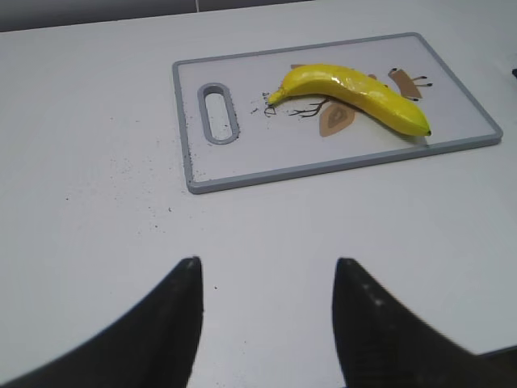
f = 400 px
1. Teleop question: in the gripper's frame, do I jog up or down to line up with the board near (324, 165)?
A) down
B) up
A)
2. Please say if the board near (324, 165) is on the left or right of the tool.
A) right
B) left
A)
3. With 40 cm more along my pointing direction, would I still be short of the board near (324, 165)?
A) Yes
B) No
B)
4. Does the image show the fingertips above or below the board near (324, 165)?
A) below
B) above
A)
